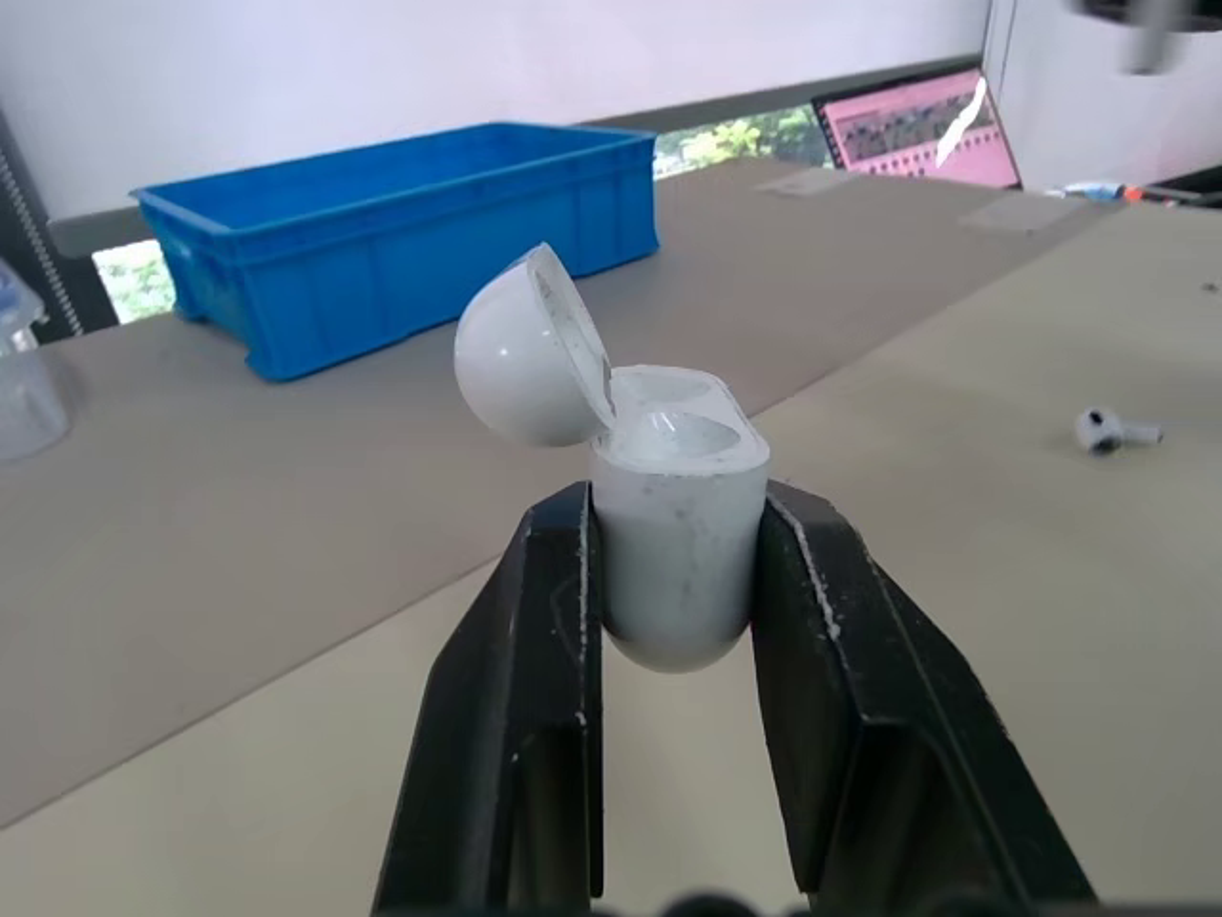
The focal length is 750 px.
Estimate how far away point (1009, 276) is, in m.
0.447
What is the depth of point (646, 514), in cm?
7.9
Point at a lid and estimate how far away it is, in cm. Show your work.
Position in the image: (531, 367)
Edges: (490, 283), (570, 444)
Size in the image = sqrt((570 - 490)^2 + (444 - 283)^2) = 180 px
True size ≈ 2.0 cm
Distance from the camera = focal length * true size / size in the image = 750 * 2.0 / 180 = 8.3 cm
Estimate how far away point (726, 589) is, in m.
0.082
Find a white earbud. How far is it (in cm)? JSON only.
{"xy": [1100, 430], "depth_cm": 27.4}
